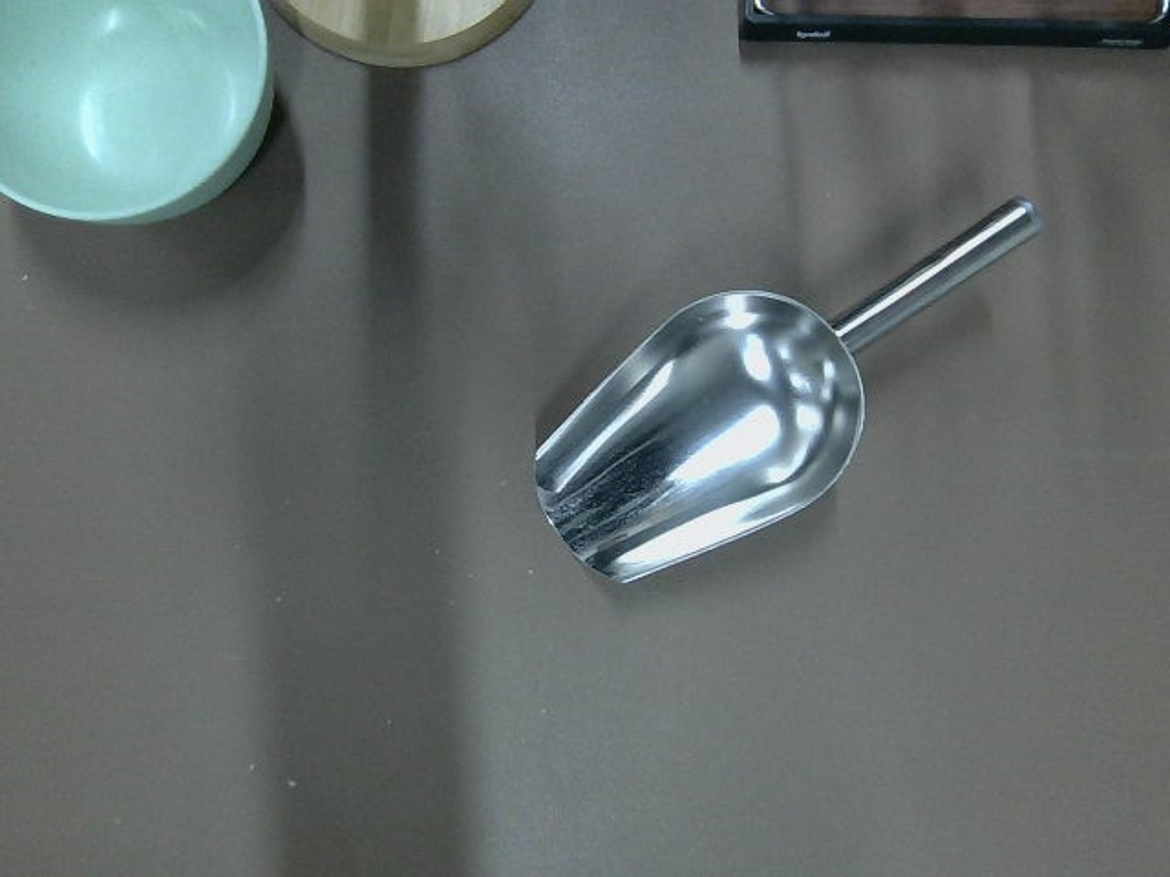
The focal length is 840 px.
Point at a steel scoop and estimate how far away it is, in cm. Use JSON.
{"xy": [724, 424], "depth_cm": 36.5}
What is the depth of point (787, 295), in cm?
39.6
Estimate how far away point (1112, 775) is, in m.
0.386
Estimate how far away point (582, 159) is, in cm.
39.6
